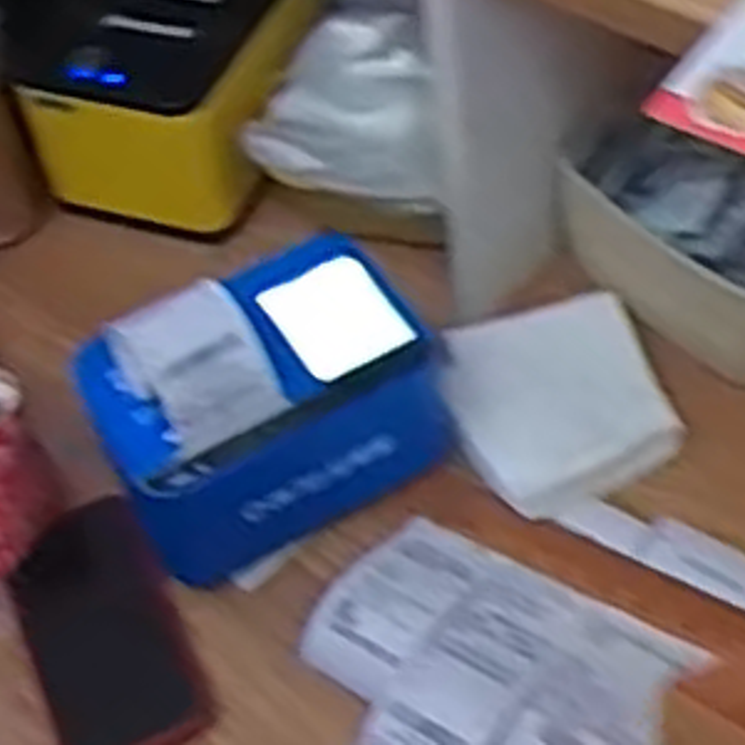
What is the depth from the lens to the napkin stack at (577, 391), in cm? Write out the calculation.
Edges: (459, 439), (649, 362)
Actual span across the line of sight ≈ 12.3 cm
Span in the image = √((649 - 459)² + (439 - 362)²) = 205 px
Focal length ≈ 1480 px
Depth = focal length · actual span / span in the image = 1480 · 12.3 / 205 = 88.8 cm
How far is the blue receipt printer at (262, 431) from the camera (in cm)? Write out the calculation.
Edges: (120, 483), (429, 328)
Actual span across the line of sight ≈ 20.3 cm
Span in the image = √((429 - 120)² + (483 - 328)²) = 346 px
Depth = focal length · actual span / span in the image = 1480 · 20.3 / 346 = 86.8 cm
